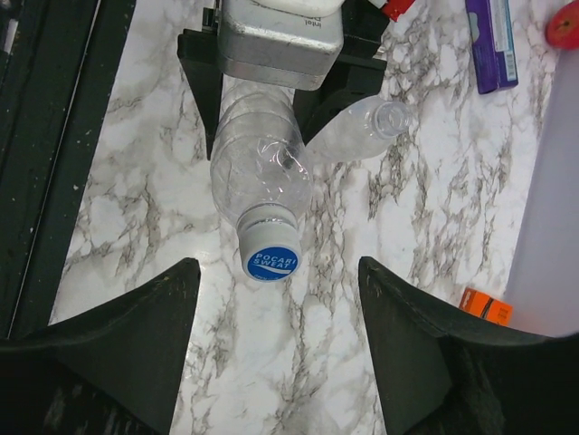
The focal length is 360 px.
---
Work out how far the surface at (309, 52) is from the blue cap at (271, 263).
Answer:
My estimate is 9.4 cm.
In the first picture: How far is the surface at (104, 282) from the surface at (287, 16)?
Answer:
Looks like 39.7 cm.
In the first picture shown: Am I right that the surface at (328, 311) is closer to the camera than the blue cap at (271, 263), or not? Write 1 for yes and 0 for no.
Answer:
0
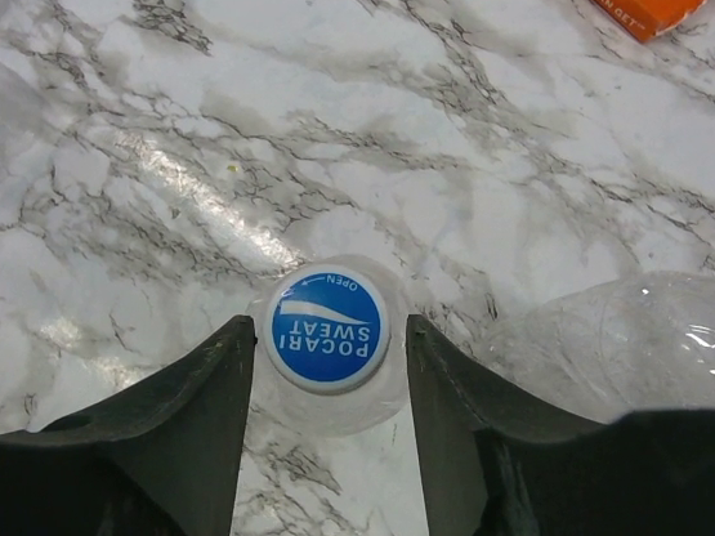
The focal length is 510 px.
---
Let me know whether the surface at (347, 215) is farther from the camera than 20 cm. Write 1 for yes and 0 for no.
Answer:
1
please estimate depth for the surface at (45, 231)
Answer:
Estimated at 33.4 cm.
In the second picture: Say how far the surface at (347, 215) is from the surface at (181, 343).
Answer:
Just about 13.6 cm.
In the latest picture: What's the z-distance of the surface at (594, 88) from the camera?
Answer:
That's 35.4 cm.
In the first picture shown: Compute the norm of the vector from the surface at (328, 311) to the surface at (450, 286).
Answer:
roughly 23.2 cm
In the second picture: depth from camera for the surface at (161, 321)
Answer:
Roughly 32.6 cm.
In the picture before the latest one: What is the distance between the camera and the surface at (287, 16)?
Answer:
About 11.5 cm.
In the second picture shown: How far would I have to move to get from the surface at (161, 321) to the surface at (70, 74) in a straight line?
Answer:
Somewhere around 19.2 cm.
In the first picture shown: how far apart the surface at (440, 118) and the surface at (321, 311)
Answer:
About 36.4 cm.
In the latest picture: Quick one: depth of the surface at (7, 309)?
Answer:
About 32.6 cm.
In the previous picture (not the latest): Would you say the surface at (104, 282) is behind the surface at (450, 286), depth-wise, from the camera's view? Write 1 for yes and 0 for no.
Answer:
0
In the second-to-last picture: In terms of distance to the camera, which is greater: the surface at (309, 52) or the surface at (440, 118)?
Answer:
The surface at (440, 118) is deeper.
